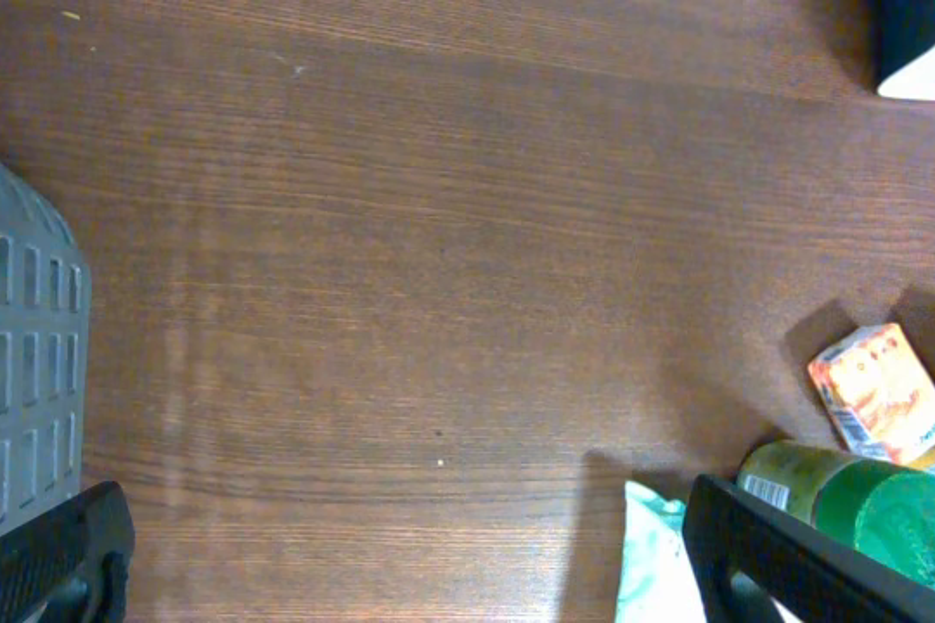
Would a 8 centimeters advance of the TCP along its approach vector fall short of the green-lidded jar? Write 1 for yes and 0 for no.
1

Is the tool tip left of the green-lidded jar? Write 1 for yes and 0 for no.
1

